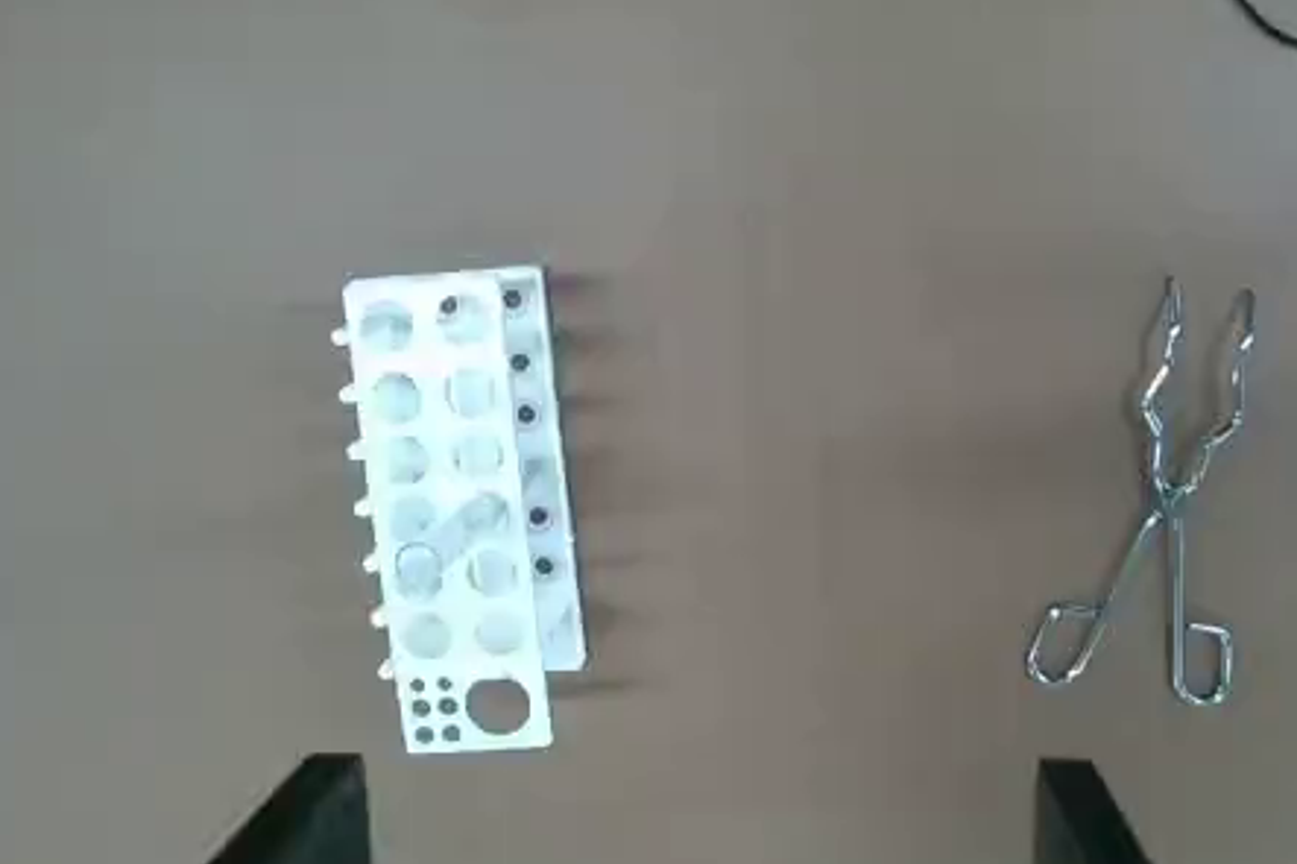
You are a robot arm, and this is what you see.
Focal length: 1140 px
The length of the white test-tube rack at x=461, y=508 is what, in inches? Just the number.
8.8

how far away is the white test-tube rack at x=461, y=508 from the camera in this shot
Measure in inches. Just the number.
20.3

